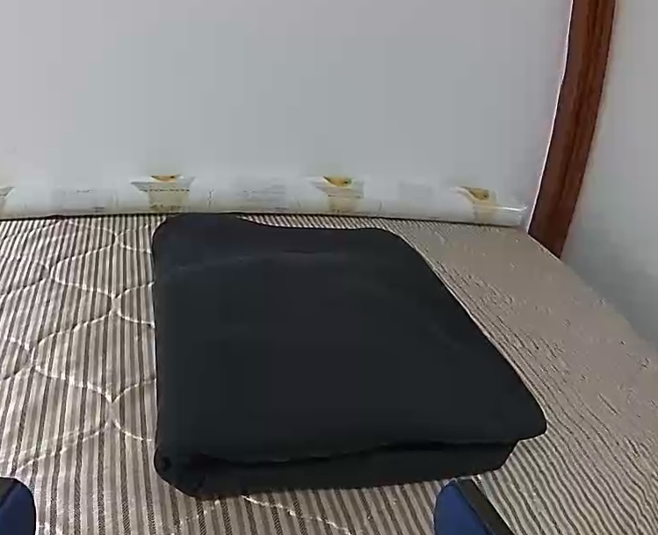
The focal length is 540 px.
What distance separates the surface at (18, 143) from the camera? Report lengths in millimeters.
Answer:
608 millimeters
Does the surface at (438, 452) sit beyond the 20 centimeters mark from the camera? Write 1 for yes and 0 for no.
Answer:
1
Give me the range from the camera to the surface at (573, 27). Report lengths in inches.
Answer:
30.5 inches
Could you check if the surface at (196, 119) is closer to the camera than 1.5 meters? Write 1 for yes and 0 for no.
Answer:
1
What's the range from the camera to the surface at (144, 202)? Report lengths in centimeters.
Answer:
65.8 centimeters
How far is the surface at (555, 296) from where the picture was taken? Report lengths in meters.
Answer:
0.656 meters
